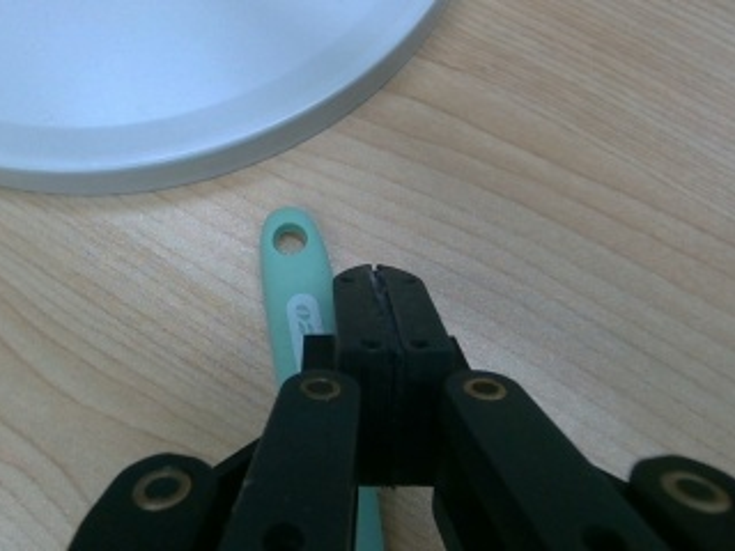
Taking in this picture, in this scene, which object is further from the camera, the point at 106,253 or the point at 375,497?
the point at 106,253

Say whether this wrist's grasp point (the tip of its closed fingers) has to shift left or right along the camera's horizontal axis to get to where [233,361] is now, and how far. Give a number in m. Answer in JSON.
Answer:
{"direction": "left", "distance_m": 0.032}

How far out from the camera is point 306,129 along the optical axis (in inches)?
4.99

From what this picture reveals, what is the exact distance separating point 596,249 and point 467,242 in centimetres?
3.2

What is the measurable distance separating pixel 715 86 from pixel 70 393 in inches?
7.25

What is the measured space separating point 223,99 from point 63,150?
41mm

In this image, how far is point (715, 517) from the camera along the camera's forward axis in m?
0.05

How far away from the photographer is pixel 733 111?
140 mm

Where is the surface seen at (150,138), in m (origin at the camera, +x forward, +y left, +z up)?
(0.117, 0.053, 0.033)

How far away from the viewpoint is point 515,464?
57 mm

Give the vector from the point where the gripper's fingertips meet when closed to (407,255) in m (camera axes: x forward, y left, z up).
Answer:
(0.012, -0.010, 0.011)

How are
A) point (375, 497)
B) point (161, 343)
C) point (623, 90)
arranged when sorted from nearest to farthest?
1. point (375, 497)
2. point (161, 343)
3. point (623, 90)

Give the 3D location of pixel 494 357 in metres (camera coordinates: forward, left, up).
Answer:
(0.120, -0.030, -0.019)

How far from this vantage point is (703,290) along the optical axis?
127 mm

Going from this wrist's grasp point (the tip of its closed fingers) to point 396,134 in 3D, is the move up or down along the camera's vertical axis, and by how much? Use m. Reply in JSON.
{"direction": "up", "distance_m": 0.044}

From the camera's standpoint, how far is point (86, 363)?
0.370ft

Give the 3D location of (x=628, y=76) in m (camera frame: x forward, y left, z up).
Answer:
(0.141, -0.071, 0.054)

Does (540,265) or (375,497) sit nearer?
(375,497)

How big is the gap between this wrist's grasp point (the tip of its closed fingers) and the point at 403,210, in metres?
0.03

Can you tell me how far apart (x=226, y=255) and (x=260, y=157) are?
27mm

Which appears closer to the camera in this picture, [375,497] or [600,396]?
[375,497]

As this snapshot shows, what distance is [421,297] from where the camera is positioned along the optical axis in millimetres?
90

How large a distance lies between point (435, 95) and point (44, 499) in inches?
5.40

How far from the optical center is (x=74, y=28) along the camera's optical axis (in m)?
0.12

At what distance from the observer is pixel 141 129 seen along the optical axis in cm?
11.8

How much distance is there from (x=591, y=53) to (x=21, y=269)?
161 mm

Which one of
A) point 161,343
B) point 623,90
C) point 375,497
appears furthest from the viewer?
point 623,90
